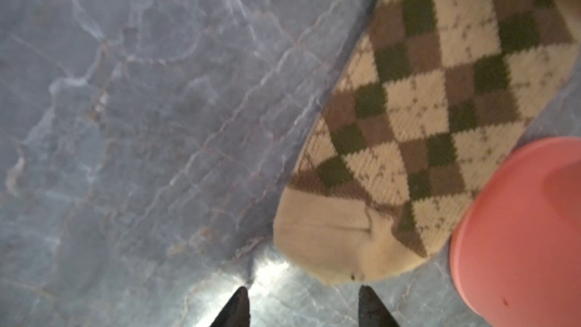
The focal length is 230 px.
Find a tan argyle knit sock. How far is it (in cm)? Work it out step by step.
Position in the image: (461, 62)
Edges: (337, 83), (498, 165)
Size in the image = √((498 − 337)² + (165 − 83)²) = 181 px
Actual size ≈ 7.4 cm
Depth = focal length × actual size / size in the image = 230 × 7.4 / 181 = 9.4 cm
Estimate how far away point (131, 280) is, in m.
0.09
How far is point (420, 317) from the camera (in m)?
0.12
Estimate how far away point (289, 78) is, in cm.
8.4
